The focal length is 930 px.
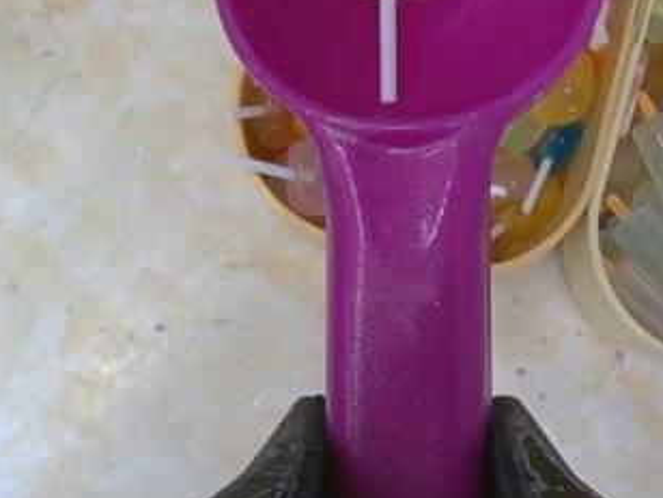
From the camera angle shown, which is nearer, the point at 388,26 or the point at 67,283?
the point at 388,26

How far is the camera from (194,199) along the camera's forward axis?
0.296 m

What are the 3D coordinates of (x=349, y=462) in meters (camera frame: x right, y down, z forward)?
(0.003, 0.028, 0.122)

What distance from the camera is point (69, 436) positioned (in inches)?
11.36

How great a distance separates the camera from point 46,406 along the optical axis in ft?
0.950

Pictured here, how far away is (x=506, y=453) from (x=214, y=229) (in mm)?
191

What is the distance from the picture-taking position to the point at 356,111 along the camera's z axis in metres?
0.127

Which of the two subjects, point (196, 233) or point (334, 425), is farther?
point (196, 233)

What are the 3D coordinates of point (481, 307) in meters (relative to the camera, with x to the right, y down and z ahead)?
(0.021, 0.008, 0.127)

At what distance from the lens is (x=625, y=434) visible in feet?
0.944

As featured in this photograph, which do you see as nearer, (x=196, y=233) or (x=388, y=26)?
(x=388, y=26)

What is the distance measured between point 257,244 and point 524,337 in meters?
0.089

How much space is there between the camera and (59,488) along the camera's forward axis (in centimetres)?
28.7

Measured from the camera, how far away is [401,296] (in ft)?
0.408

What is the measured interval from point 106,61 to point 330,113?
19.2 cm

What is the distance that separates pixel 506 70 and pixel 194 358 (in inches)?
7.34

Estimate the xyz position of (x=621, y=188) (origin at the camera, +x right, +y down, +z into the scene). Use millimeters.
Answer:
(87, -18, 271)

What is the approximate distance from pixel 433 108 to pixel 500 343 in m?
0.177

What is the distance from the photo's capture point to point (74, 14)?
0.301 m

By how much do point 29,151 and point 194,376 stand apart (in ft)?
0.278

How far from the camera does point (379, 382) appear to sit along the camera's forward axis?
0.404ft
